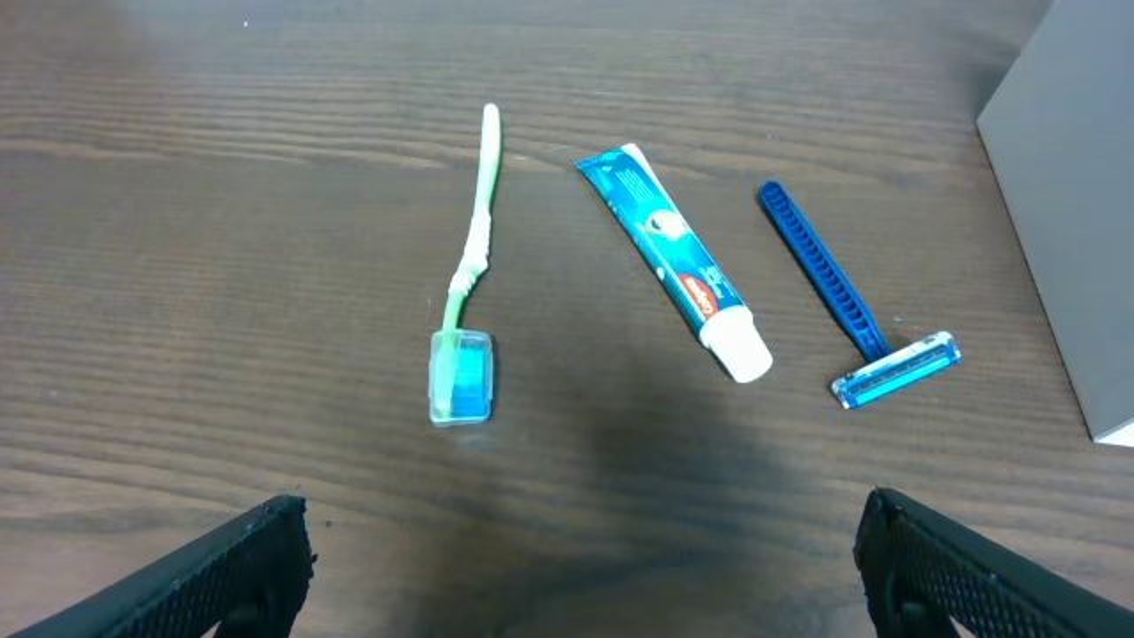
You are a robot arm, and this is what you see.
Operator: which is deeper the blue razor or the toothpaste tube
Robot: The toothpaste tube
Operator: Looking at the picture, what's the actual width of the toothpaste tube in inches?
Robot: About 0.9 inches
